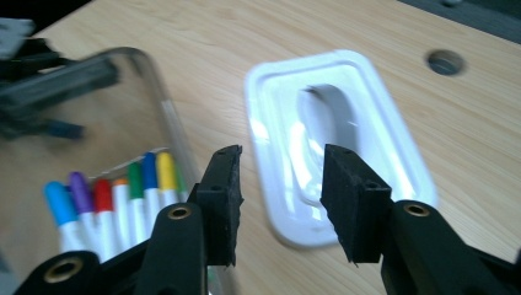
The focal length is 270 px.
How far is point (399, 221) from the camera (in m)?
0.065
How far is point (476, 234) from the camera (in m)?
0.250
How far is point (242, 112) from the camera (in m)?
0.337
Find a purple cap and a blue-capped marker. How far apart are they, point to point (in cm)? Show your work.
Purple cap: at (81, 197), depth: about 25.7 cm
Blue-capped marker: at (152, 194), depth: about 27.0 cm
Gap across the image: about 6.4 cm
Depth gap = 27.0 - 25.7 = 1.3 cm
Distance = sqrt(gap across the image^2 + depth gap^2) = sqrt(6.4^2 + 1.3^2) = 6.5 cm
